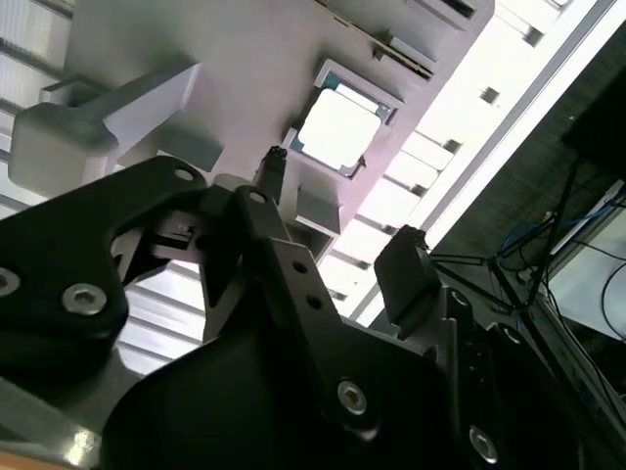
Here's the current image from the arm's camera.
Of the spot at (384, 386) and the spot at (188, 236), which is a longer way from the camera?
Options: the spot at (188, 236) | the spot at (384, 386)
the spot at (188, 236)
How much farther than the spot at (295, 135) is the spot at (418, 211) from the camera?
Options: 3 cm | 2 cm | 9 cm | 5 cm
5 cm
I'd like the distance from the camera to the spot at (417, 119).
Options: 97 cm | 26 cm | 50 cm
26 cm
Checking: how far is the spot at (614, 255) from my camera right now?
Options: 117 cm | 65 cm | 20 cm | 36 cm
117 cm
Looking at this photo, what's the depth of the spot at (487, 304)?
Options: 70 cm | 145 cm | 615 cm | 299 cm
145 cm
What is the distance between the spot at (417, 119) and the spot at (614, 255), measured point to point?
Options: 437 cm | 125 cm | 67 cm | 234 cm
125 cm
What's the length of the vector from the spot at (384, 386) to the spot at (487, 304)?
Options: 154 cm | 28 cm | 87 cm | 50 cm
154 cm
